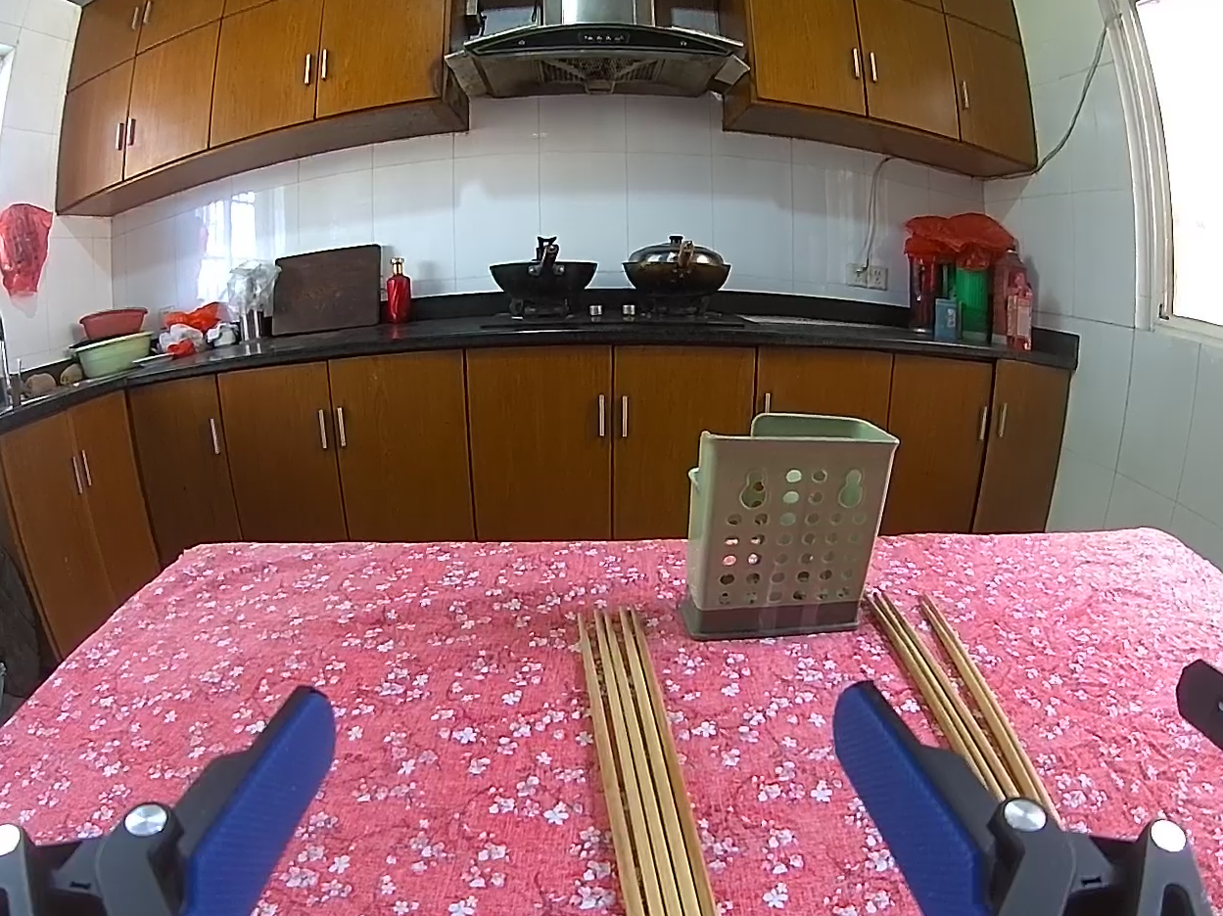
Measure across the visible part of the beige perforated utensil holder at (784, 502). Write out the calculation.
Physical size ≈ 15.4 cm
Edge pixels: (781, 634), (796, 415)
Size in the image = √((796 − 781)² + (634 − 415)²) = 220 px
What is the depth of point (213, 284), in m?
1.88
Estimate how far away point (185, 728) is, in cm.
28.6
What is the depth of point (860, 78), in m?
1.34
